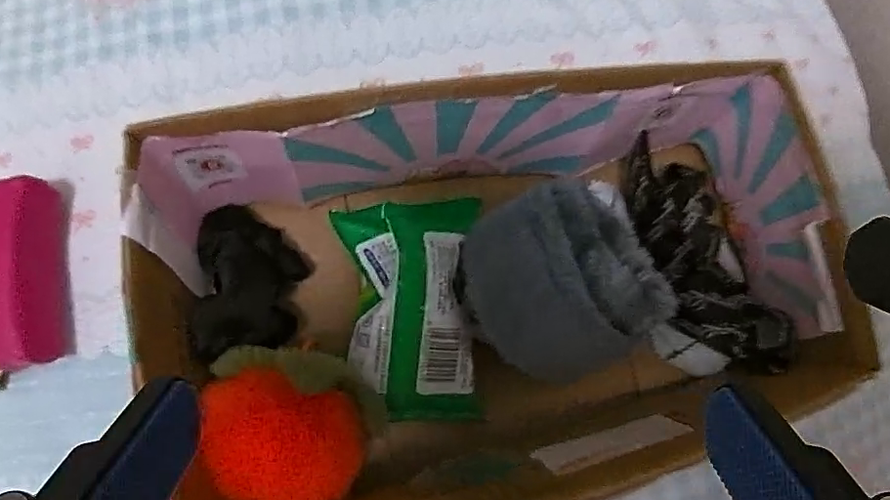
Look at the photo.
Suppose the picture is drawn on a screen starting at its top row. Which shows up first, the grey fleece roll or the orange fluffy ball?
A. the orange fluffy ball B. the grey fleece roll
B
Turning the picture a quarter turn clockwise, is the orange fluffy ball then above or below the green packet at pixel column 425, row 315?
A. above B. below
A
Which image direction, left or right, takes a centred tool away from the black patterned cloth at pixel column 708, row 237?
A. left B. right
A
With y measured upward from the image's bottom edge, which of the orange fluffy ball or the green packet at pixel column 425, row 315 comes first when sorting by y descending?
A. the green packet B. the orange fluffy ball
A
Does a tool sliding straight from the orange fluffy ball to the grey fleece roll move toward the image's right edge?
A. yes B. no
A
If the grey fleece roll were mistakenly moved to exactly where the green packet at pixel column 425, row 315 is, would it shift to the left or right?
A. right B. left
B
